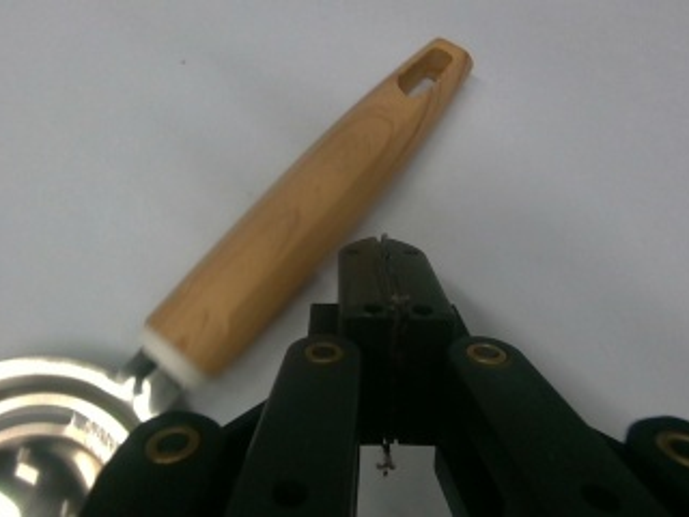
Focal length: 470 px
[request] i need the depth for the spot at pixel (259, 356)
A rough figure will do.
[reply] 12 cm
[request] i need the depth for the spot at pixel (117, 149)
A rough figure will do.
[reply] 14 cm
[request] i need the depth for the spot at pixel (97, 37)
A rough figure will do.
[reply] 15 cm
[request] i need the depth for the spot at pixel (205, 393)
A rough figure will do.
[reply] 11 cm
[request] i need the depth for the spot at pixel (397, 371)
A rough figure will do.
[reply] 8 cm
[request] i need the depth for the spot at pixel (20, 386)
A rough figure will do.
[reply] 10 cm
